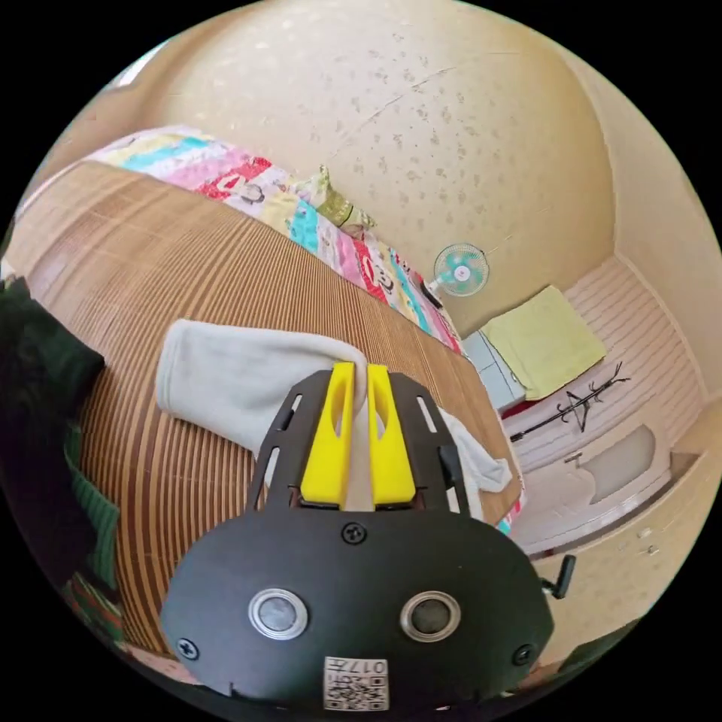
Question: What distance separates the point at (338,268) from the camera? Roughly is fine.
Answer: 0.82 metres

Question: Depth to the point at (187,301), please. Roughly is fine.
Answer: 0.31 metres

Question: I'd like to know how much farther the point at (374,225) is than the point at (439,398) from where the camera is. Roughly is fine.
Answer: 0.51 metres

